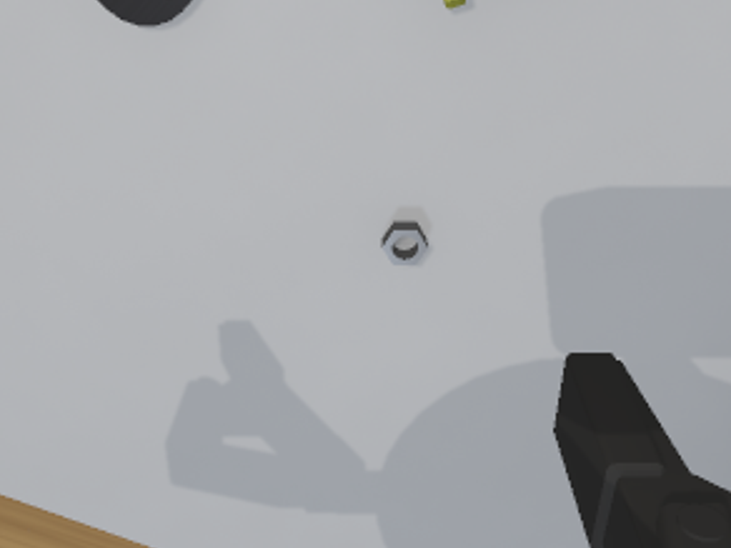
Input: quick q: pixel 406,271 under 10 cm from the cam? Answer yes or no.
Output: No
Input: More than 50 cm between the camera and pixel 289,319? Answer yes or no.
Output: No
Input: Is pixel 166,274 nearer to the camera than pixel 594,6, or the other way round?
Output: pixel 594,6
